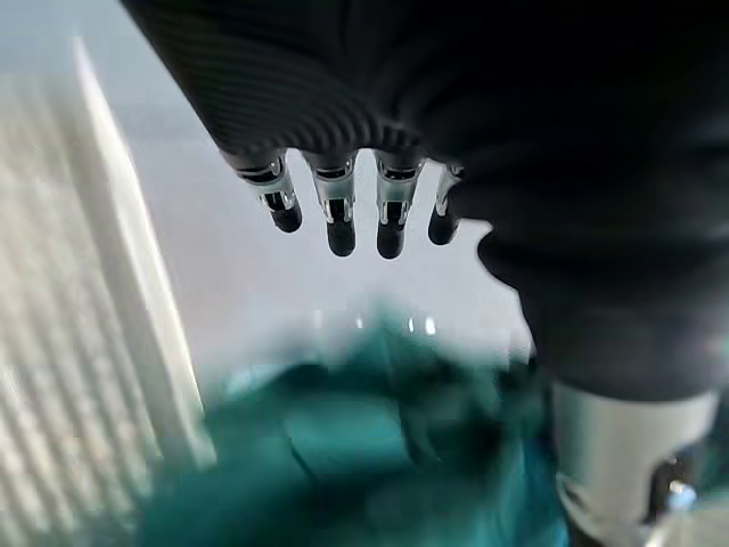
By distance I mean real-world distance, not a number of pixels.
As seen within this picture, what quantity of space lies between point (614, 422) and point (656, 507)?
3.0cm

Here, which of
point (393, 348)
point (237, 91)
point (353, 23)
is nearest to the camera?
point (353, 23)

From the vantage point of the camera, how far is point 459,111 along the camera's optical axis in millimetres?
53

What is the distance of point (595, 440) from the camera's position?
7.7 centimetres

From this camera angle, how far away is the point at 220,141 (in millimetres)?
91

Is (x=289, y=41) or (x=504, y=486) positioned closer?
(x=289, y=41)

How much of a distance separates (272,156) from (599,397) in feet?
0.348

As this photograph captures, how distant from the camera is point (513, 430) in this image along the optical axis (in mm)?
164

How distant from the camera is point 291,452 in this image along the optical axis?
6.56 inches

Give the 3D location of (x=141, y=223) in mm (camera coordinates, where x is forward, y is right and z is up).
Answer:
(340, -220, 68)

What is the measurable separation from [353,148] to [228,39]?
38 millimetres

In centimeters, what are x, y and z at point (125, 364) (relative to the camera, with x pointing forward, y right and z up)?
(35.4, -24.5, -6.8)

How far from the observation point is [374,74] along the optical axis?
0.060 m

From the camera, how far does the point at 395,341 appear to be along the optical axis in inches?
7.54

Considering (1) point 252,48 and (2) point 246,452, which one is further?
(2) point 246,452

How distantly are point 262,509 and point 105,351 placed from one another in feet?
0.933

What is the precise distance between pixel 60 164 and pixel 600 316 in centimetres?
39.2

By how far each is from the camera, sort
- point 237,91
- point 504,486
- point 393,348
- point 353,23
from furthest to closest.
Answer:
1. point 393,348
2. point 504,486
3. point 237,91
4. point 353,23

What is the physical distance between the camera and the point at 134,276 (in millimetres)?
338

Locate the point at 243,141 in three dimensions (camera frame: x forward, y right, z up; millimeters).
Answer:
(90, -33, 39)

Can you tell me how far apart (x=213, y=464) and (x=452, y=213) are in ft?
0.516

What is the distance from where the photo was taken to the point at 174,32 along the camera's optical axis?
6.4 cm

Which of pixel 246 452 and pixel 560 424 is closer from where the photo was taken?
pixel 560 424
